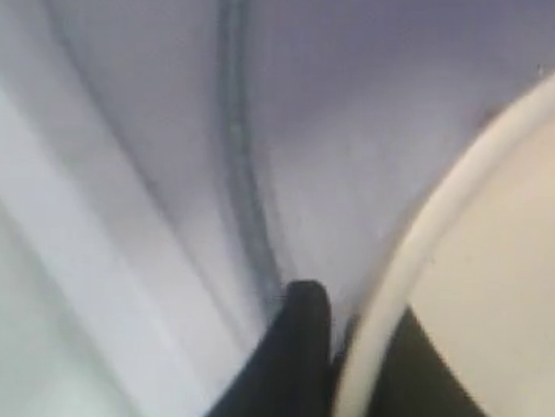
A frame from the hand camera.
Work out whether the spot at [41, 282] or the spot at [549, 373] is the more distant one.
The spot at [41, 282].
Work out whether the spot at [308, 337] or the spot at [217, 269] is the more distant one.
The spot at [217, 269].
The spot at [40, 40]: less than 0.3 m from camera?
Yep.
